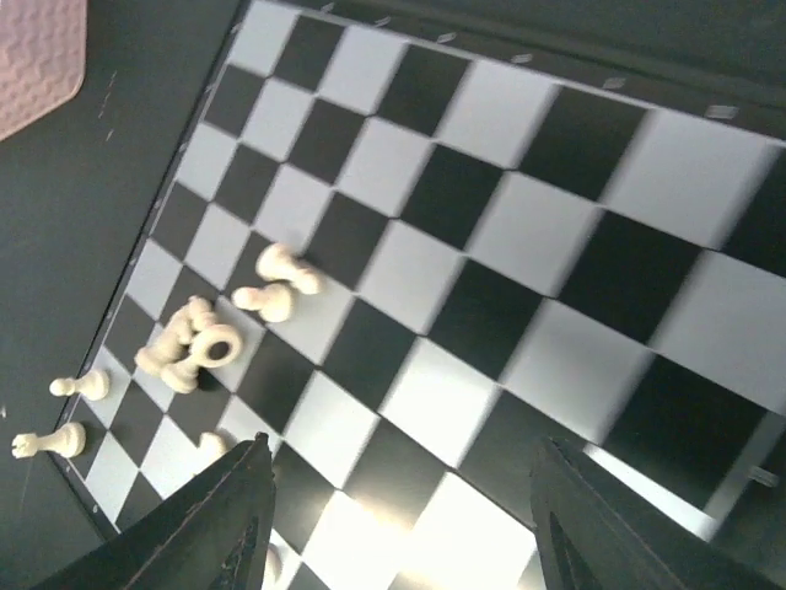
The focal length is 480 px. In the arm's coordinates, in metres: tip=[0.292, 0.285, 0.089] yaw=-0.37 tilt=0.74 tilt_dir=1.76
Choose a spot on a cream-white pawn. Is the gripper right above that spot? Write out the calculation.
Cream-white pawn: pixel (93, 384)
Going straight down, the gripper lands at: (490, 429)
Offset right in the picture ≈ -0.200 m
Offset up in the picture ≈ 0.013 m
Picture right, in the arm's axes = (cos(yaw), sin(yaw)) = (cos(-0.37), sin(-0.37)) = (0.932, -0.362)
Picture up, in the arm's axes = (-sin(yaw), cos(yaw)) = (0.362, 0.932)
Move = offset right * picture right + offset up * picture up = -0.200 * (0.932, -0.362) + 0.013 * (0.362, 0.932) = (-0.182, 0.085) m
Goal = tip + move = (0.292, 0.285) + (-0.182, 0.085) = (0.110, 0.370) m
Distance to move = sqrt((-0.182)^2 + 0.085^2) = 0.201 m
Lined up (within 0.02 m)? 0.201 >= 0.02, so no
